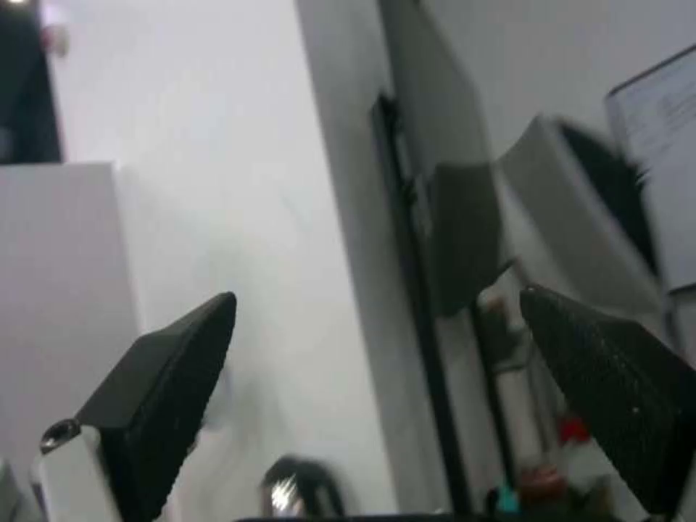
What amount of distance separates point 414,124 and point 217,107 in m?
0.562

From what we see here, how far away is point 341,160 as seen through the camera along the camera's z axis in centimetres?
81.7

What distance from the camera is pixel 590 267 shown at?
1411 mm

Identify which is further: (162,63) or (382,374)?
(162,63)

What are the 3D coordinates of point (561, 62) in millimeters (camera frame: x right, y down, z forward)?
(1431, -1024, 2338)

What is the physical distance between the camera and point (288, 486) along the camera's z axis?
0.750 m

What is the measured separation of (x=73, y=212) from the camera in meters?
1.094

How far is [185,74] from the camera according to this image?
981 mm

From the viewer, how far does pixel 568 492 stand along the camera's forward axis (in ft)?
3.405

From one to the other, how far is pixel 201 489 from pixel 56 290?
2.030 feet

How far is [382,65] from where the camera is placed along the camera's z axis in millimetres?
1070

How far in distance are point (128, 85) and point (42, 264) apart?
48.6cm

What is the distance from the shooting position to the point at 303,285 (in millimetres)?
824

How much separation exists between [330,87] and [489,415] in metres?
0.988

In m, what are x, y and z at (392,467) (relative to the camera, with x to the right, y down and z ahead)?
(0.095, 0.329, 0.760)

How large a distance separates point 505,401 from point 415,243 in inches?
42.37

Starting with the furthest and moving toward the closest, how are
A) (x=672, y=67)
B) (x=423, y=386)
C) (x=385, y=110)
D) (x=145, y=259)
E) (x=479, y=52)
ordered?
(x=479, y=52) > (x=672, y=67) > (x=145, y=259) > (x=423, y=386) > (x=385, y=110)

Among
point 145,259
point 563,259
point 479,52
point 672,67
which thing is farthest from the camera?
point 479,52

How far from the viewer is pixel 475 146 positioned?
1.010 metres

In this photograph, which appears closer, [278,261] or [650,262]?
[278,261]

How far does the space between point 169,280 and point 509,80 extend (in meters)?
2.468

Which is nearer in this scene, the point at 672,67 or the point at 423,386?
the point at 423,386

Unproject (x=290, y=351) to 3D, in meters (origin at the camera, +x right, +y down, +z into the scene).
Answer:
(-0.142, 0.157, 0.855)
